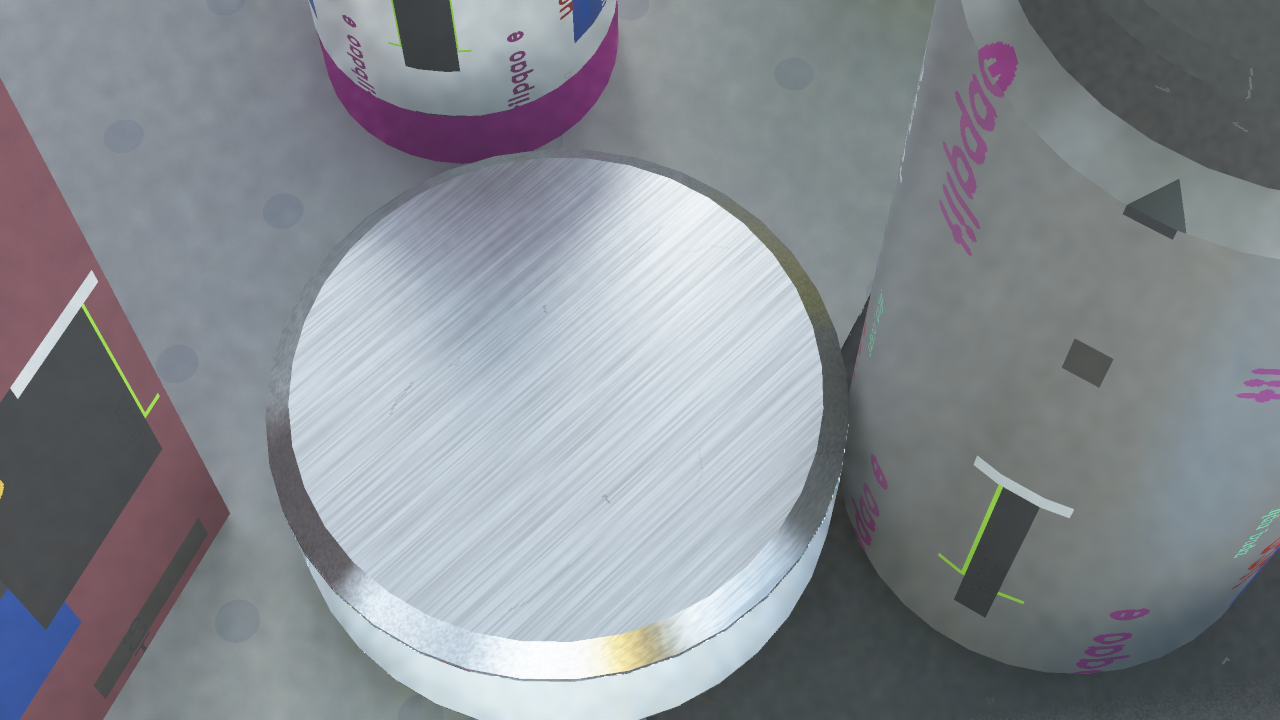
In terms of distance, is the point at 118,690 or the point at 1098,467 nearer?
the point at 1098,467

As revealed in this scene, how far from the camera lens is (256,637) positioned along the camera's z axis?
0.299m

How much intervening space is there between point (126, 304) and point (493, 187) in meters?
0.073

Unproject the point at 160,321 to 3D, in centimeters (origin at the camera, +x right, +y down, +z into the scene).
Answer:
(-8.0, -0.6, 32.3)

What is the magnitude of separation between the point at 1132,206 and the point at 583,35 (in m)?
0.156

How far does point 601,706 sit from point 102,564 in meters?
0.073

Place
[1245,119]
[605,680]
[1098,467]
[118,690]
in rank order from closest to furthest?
[1245,119] → [1098,467] → [605,680] → [118,690]

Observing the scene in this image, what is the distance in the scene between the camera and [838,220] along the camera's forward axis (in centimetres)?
33.1

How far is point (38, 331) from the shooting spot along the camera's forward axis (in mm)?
226

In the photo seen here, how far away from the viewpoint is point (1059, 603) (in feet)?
0.870

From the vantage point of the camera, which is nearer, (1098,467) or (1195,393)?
(1195,393)

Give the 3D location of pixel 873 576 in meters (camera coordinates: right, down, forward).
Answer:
(0.037, 0.034, 0.304)

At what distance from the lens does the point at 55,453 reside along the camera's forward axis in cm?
24.3

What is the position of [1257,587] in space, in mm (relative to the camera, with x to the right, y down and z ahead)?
(97, 36, 303)

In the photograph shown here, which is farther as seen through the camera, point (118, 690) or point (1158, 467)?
point (118, 690)

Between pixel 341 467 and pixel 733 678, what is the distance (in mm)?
70

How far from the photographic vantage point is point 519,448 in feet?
0.900

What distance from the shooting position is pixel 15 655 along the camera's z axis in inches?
10.05

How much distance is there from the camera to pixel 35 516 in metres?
0.244

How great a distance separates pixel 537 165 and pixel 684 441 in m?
0.051

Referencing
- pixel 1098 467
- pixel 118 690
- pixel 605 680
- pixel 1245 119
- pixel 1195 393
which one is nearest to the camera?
pixel 1245 119

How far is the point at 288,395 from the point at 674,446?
0.056 meters

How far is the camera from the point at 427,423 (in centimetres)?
27.6
